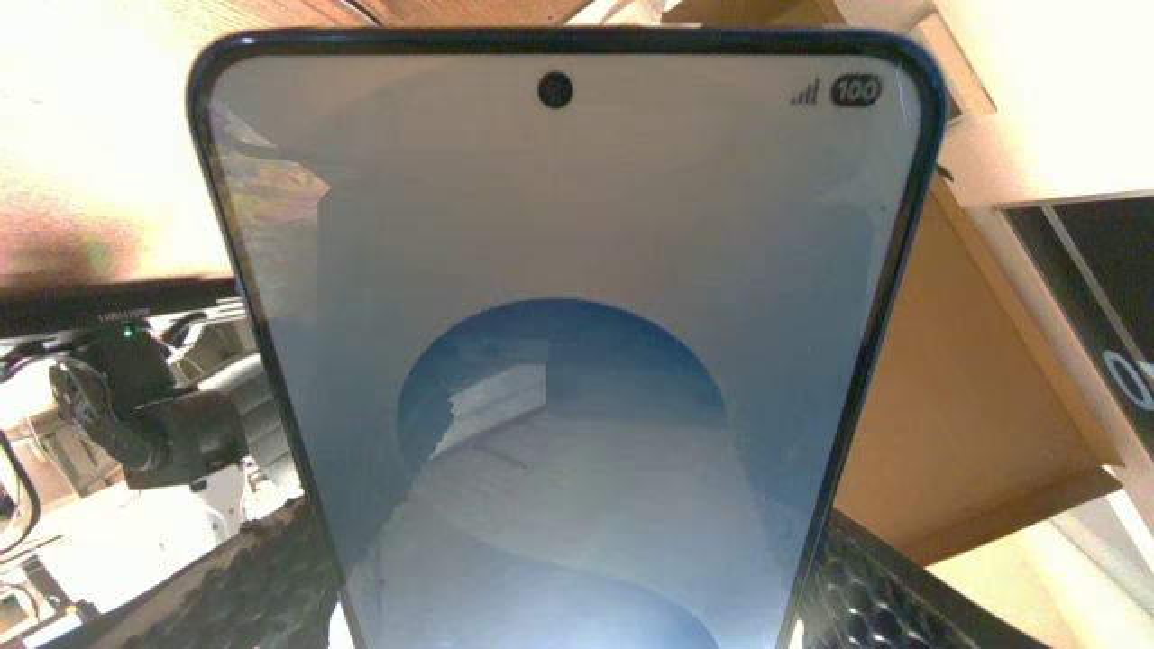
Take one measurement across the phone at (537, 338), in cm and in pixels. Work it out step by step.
Actual size ~ 7.2 cm
Opposite edges: (258, 338), (880, 338)
Size in pixels = 880 - 258 = 622 px
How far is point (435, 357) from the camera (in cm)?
7.0
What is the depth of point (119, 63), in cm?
28.3
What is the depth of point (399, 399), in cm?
7.3
